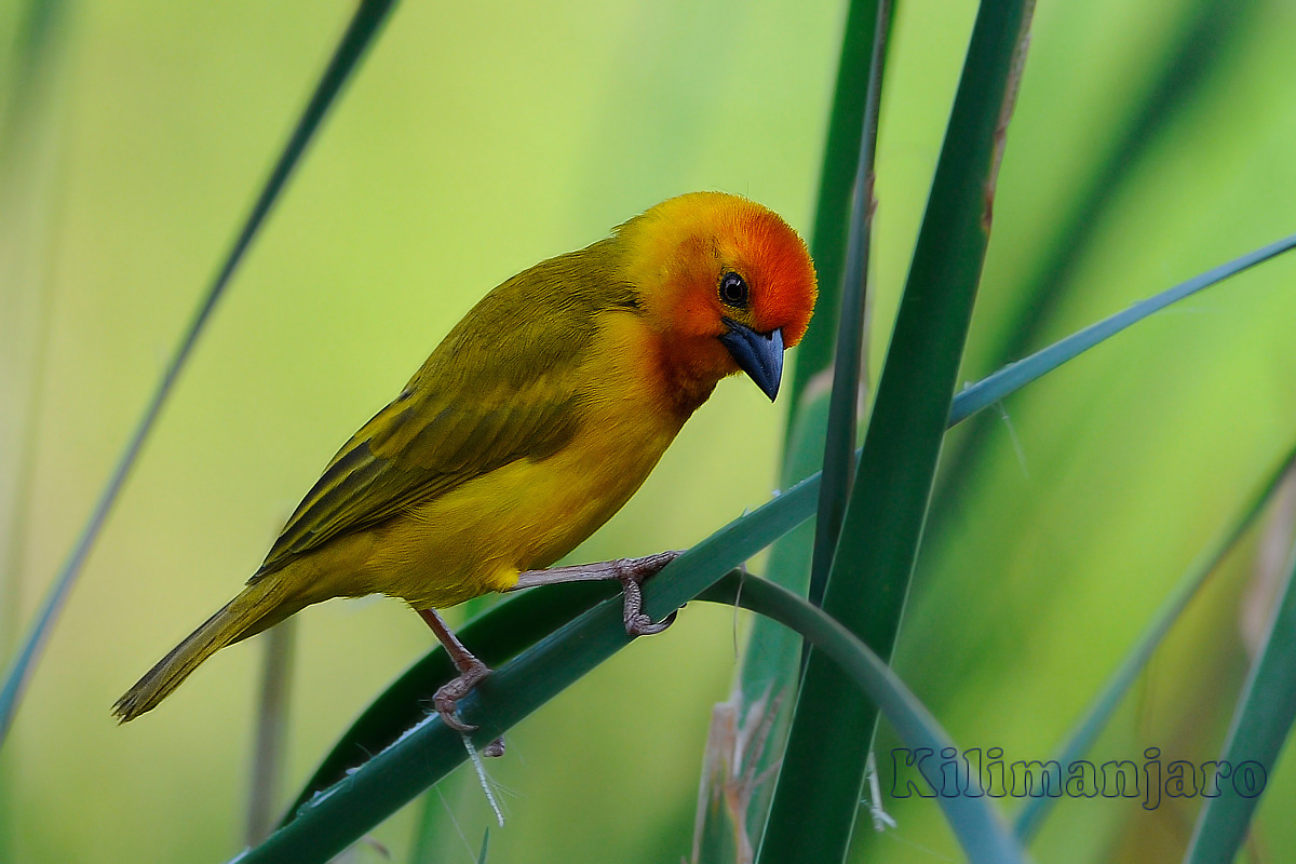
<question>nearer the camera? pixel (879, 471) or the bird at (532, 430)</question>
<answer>pixel (879, 471)</answer>
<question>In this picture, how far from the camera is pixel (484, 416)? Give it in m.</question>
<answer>0.235 m</answer>
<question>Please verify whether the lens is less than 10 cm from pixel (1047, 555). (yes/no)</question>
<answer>no</answer>
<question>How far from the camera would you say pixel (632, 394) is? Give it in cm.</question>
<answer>22.7 cm</answer>
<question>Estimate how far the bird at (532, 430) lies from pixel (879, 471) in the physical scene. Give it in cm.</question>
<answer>9.6 cm</answer>
